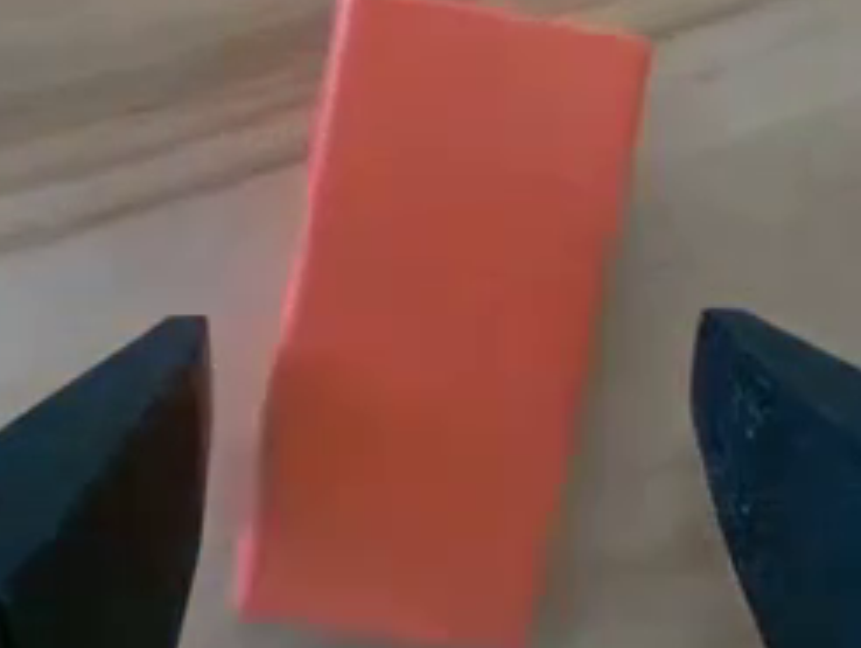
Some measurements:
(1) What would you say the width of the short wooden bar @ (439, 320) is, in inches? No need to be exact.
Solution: 1
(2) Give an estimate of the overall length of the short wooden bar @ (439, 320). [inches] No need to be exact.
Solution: 2
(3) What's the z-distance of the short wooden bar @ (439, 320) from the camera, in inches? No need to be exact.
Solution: 4
